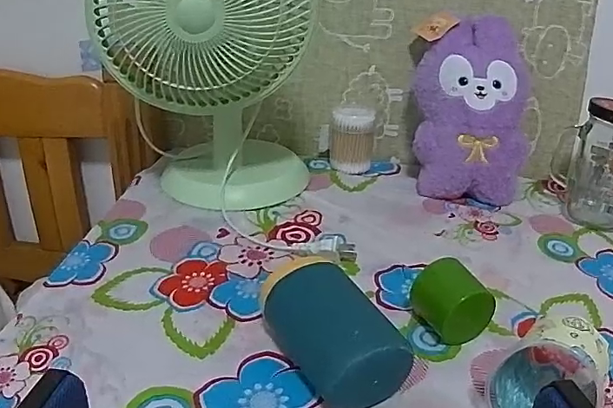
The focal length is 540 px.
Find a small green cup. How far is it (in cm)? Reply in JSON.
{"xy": [451, 299], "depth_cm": 37.1}
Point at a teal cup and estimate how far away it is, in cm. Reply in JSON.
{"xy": [335, 332], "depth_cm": 32.2}
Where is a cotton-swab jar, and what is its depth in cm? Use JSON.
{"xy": [354, 136], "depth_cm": 64.4}
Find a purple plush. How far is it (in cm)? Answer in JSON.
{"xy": [464, 120], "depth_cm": 56.8}
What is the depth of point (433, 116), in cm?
59.1
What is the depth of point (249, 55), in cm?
46.4
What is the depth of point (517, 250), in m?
0.512
